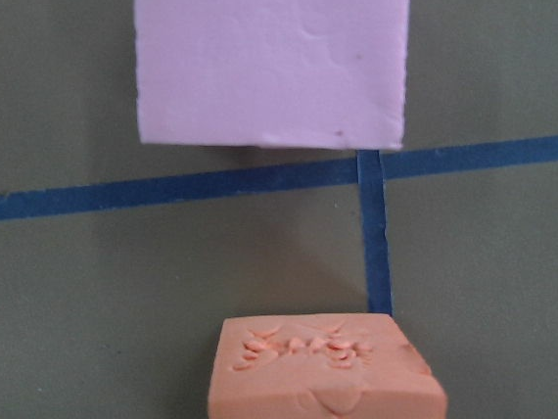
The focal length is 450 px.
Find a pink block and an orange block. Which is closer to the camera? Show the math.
Pink block: at (271, 46), depth ≈ 10.3 cm
Orange block: at (320, 371), depth ≈ 12.4 cm
Depths: 10.3 < 12.4
Closer: pink block
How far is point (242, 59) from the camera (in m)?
0.103
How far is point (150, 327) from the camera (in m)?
0.172
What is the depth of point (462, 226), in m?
0.175
